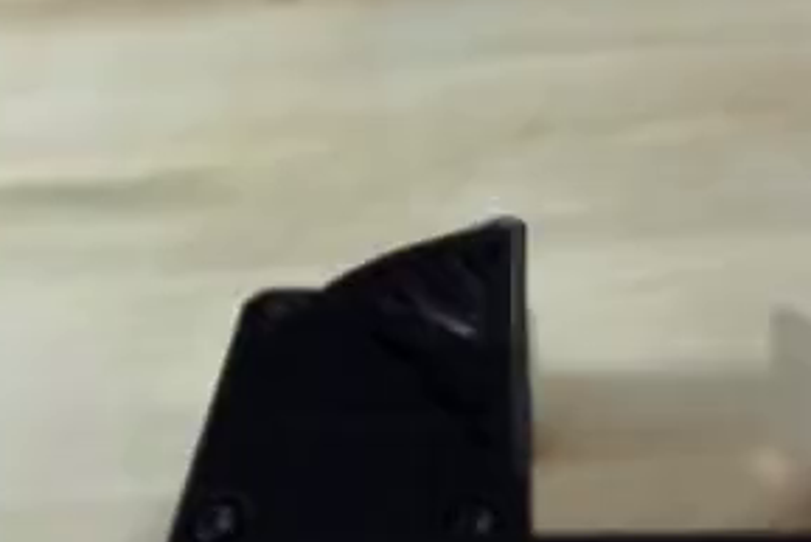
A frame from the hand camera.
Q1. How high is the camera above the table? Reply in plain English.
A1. The camera is 43.4 cm above the table.

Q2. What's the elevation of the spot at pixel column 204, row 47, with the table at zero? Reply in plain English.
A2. The spot at pixel column 204, row 47 is 0.0 cm above the table.

